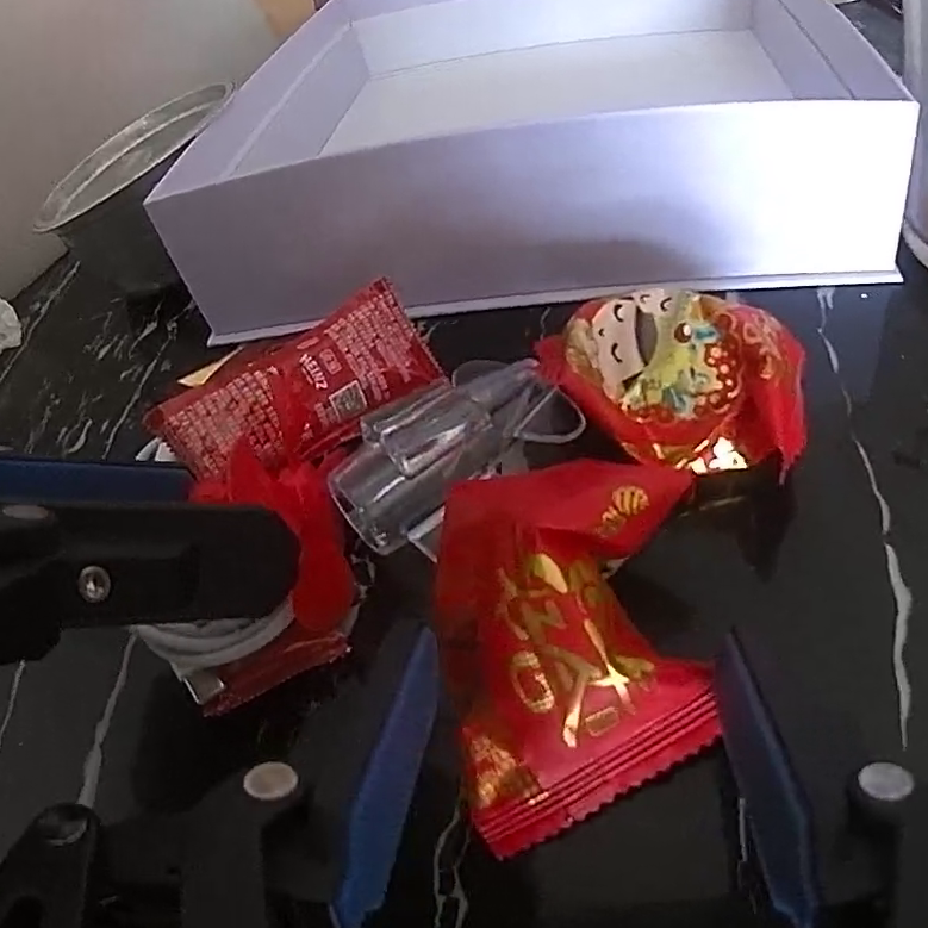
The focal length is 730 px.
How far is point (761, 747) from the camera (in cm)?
8.7
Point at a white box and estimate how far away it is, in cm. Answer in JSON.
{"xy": [561, 81], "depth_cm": 31.2}
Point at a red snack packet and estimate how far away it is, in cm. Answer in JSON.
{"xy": [574, 711], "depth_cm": 12.1}
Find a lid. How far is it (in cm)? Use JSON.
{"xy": [157, 136], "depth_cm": 26.6}
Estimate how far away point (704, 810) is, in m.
0.120
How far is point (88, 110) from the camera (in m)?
0.293
